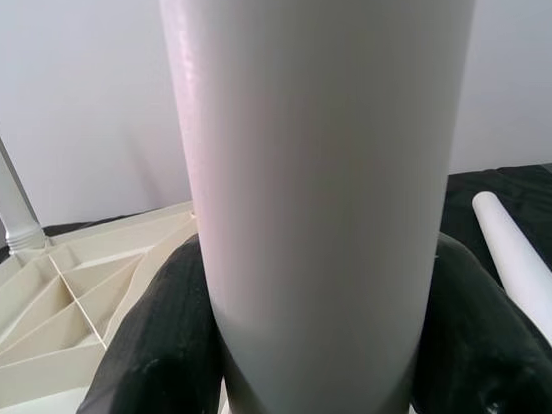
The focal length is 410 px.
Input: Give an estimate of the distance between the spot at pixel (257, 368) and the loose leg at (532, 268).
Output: 29.1 cm
